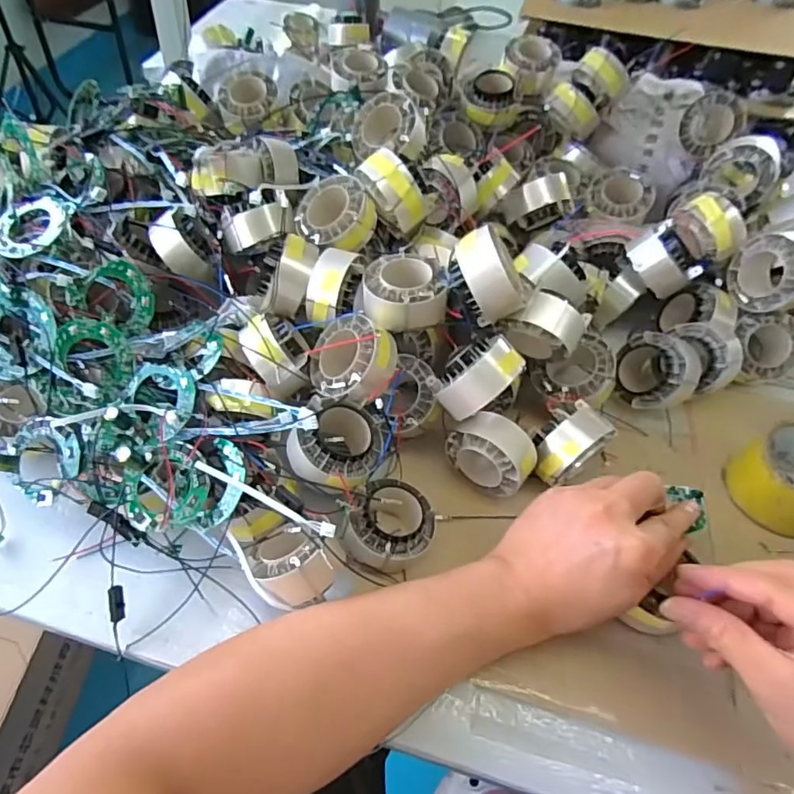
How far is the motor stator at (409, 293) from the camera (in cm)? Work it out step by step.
Opposite edges: (360, 290), (448, 290)
Actual size ~ 6.9 cm
Apparent size = 448 - 360 = 88 px
Focal length ~ 540 px
Depth = focal length * actual size / apparent size = 540 * 6.9 / 88 = 42.3 cm
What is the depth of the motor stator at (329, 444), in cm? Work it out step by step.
Opposite edges: (285, 447), (383, 447)
Actual size ~ 7.3 cm
Apparent size = 383 - 285 = 98 px
Depth = focal length * actual size / apparent size = 540 * 7.3 / 98 = 40.2 cm
